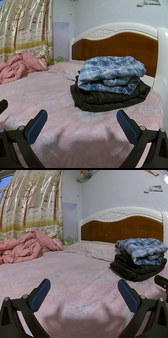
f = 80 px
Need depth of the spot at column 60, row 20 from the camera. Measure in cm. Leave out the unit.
112.7
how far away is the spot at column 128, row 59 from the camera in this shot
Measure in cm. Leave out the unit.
23.7
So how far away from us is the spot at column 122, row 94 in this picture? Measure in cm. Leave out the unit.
22.8
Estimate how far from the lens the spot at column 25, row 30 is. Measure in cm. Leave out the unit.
79.6
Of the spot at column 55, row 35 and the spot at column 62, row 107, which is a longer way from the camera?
spot at column 55, row 35
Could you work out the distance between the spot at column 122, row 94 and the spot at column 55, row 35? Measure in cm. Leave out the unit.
143.4
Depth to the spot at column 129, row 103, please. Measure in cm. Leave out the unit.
23.8
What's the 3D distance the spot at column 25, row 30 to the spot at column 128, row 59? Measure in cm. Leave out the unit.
134.7
